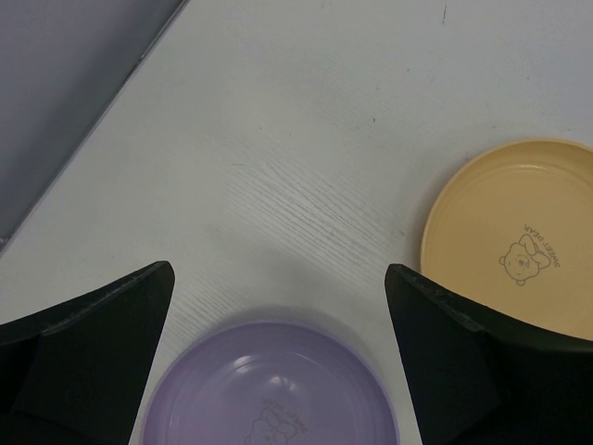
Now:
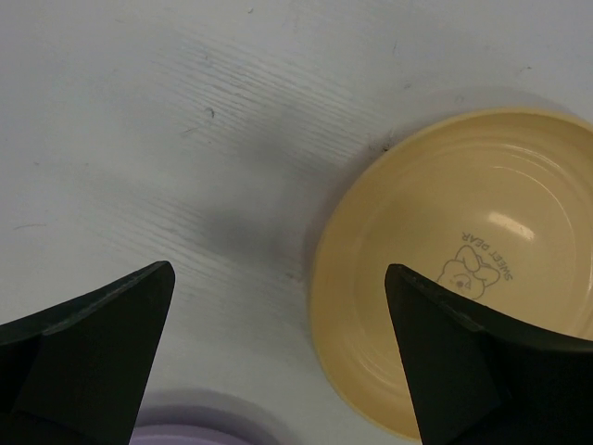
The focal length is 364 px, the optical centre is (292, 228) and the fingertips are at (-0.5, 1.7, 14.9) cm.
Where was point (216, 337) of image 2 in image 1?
[341, 270]
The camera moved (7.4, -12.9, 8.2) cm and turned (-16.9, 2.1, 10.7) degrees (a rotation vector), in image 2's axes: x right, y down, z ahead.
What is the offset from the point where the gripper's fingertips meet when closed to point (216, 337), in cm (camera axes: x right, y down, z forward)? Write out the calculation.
Match in image 1: (341, 270)
Lens distortion: small
Corrected for the turn = (341, 270) rotated by (16.9, -2.1, -10.7) degrees = (325, 154)
Shift in y = 154 - 337 = -183 px
Pixels from centre = 154 - 228 = -74 px
Depth = (focal length * move down - pixels from centre * move ahead) / shift = (364 * (-12.9) - (-74) * 8.2) / (-183) = (-4695.6 - (-606.8)) / (-183) = -4088.8 / (-183) = 22.3 cm
Right of the camera = (x - centre x) * depth / focal length = (216 - 292) * 22.3 / 364 = -4.7 cm
Down from the camera = (y - centre y) * depth / focal length = (337 - 228) * 22.3 / 364 = 6.7 cm
Offset = (right, down, depth) - fingertips = (-4.7, 6.7, 22.3) - (-0.5, 1.7, 14.9) = (-4.2, 5.0, 7.4) cm
Would the fingertips close on that exact spot? no
